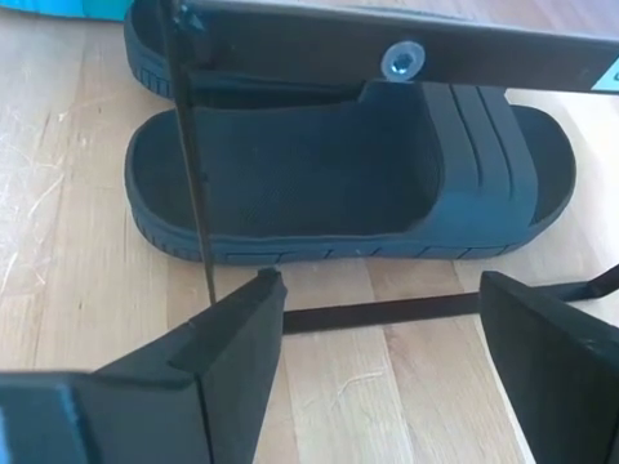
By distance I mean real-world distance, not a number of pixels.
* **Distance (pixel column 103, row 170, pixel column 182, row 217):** 7.0 cm
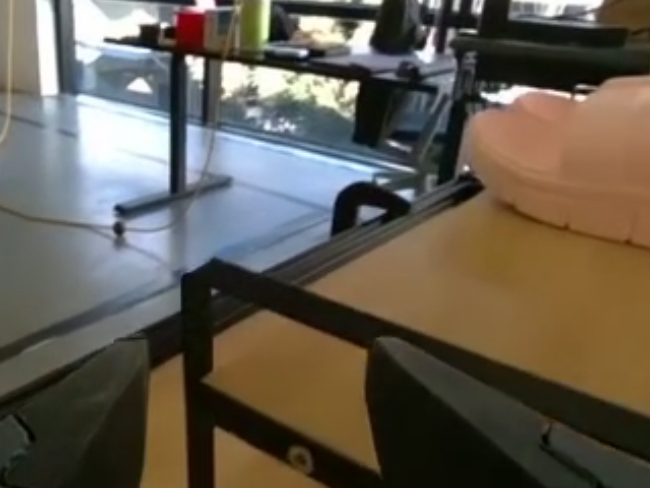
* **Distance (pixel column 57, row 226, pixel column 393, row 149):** 143.9 cm
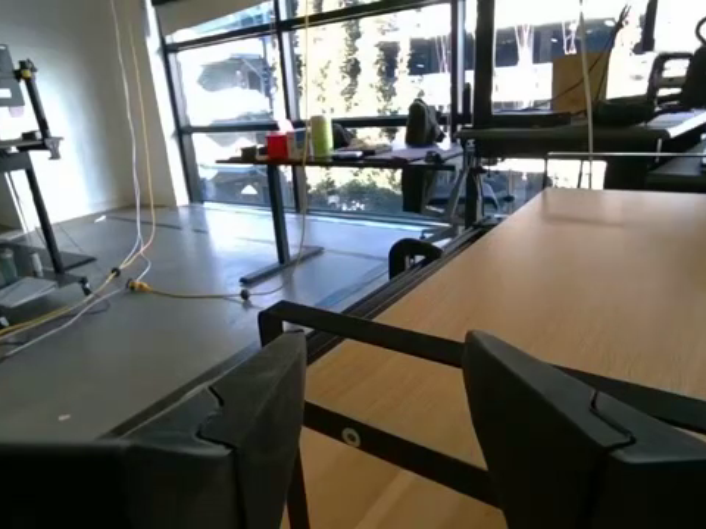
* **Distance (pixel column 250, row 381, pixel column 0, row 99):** 303.1 cm
